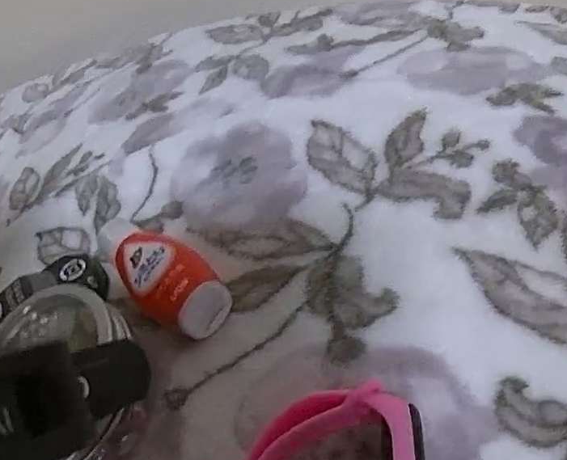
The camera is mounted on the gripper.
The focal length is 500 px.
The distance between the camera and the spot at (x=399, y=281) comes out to 6 in.
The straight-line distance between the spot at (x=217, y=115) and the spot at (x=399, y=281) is 6 in.
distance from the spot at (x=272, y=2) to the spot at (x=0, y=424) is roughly 14 in
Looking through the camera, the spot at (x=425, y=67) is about 10 in away.
